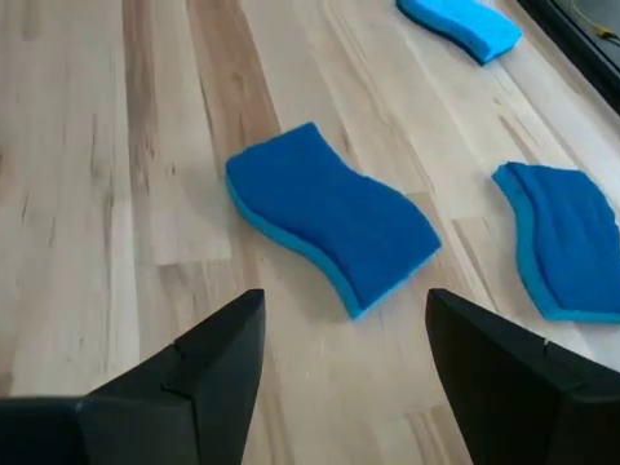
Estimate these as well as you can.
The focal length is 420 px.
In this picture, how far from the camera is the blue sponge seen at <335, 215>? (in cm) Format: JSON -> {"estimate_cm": 21.1}
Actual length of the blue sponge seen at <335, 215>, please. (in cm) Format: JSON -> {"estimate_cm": 10.5}
